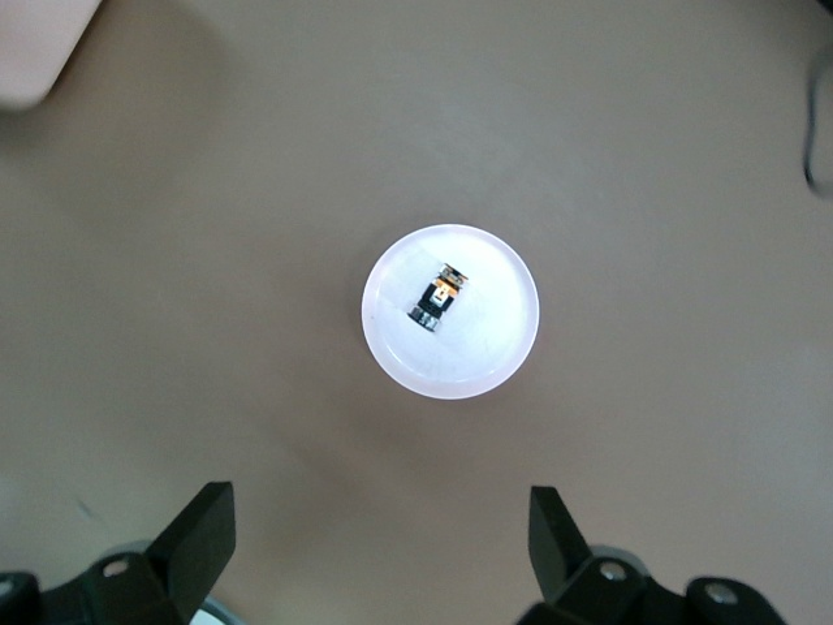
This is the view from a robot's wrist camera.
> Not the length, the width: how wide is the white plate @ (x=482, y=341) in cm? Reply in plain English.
Maybe 18.5 cm.
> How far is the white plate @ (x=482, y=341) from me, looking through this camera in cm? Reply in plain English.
Its depth is about 54.2 cm.
